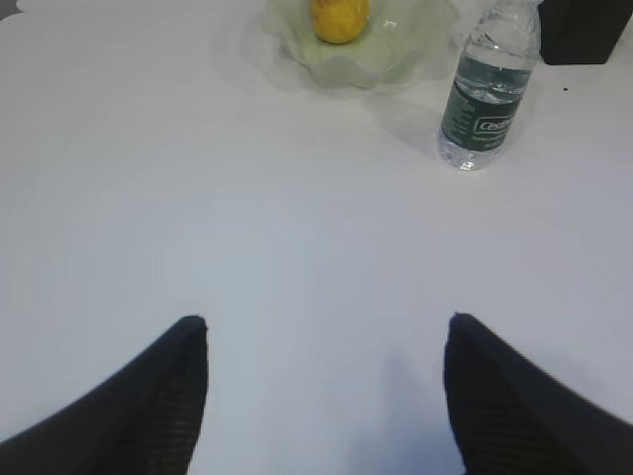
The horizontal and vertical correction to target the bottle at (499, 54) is 14 centimeters right and 6 centimeters up.
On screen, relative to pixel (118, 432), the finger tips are higher.
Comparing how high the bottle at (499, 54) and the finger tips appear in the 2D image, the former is higher.
